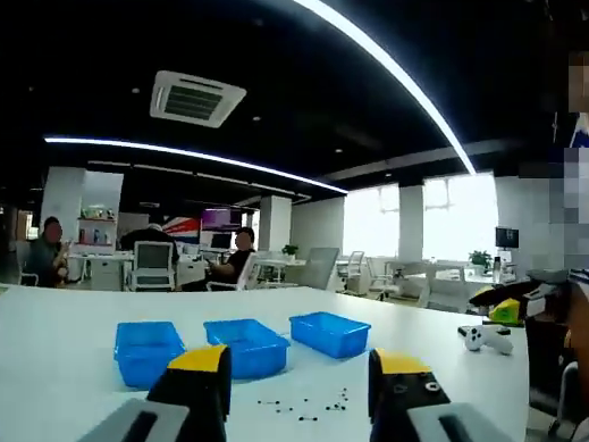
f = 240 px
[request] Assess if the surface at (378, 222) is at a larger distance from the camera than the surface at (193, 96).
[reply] yes
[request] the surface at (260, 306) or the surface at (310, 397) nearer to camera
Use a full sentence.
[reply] The surface at (260, 306) and the surface at (310, 397) differ in depth, and the closer of them is the surface at (310, 397).
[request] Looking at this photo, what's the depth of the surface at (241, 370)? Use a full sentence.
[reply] The z-distance from the camera to the surface at (241, 370) is 0.33 m.
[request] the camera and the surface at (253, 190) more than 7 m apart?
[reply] no
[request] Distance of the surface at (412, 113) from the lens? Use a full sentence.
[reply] In camera coordinates, the surface at (412, 113) has a depth of 2.58 m.
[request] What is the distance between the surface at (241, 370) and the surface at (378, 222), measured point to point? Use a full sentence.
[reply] Measured in 3D, the distance from the surface at (241, 370) to the surface at (378, 222) is 4.84 m.
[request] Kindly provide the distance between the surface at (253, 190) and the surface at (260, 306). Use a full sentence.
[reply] The surface at (253, 190) and the surface at (260, 306) sit about 4.58 m from each other.
